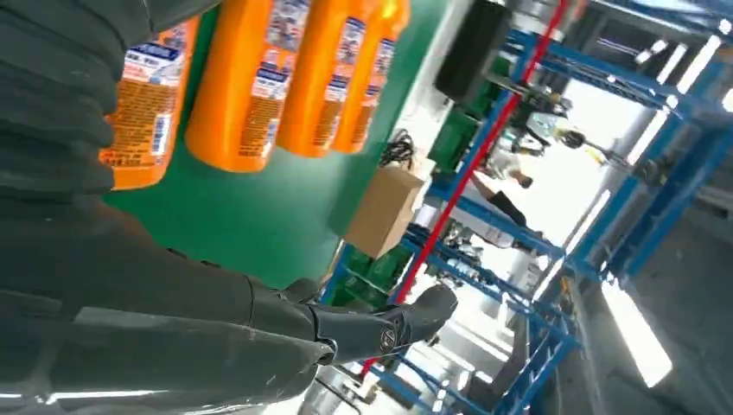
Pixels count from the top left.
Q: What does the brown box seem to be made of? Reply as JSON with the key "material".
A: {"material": "cardboard"}
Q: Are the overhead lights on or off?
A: On
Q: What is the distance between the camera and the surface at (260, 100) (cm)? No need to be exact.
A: 36 centimetres
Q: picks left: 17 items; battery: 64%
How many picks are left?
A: 17 items
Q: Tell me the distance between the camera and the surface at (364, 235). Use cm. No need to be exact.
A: 102 centimetres
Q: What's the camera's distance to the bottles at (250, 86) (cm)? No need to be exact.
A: 35 centimetres
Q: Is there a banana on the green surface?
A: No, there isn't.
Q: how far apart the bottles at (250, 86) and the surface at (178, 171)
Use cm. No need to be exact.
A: 13 centimetres
